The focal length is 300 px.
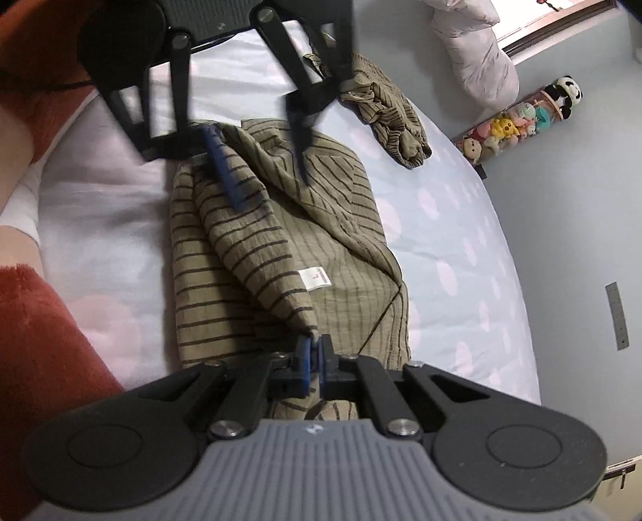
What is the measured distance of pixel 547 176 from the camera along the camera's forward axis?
1.40m

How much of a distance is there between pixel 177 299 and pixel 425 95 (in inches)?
72.87

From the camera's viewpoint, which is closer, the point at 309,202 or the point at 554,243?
the point at 309,202

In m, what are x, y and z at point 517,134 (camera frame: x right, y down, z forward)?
(1.316, -0.868, 1.473)

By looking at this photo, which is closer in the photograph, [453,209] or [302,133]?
[302,133]

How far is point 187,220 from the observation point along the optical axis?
0.18 meters

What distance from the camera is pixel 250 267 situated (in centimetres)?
15.5

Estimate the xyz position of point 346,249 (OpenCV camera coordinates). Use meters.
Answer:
(0.028, -0.016, 0.266)

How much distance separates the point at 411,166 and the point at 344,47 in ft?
1.51

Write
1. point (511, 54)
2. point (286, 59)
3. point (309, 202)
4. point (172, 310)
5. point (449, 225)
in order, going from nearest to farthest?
point (286, 59) < point (172, 310) < point (309, 202) < point (449, 225) < point (511, 54)

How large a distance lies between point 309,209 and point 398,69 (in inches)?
62.18

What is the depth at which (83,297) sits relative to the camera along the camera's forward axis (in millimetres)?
153

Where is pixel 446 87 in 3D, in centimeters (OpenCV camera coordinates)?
(78.3, -107.0, 141.7)

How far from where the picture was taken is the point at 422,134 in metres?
0.61

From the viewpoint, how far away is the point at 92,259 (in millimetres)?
164

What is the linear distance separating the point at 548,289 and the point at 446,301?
145.5 cm

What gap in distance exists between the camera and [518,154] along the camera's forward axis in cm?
156.1

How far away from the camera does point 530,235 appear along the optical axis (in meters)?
1.48

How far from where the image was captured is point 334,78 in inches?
5.52

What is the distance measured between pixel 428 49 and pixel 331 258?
160.2 cm

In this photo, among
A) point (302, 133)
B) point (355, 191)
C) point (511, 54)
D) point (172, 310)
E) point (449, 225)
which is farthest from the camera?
point (511, 54)

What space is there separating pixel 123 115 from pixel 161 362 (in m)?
0.15

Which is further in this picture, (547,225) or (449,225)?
(547,225)
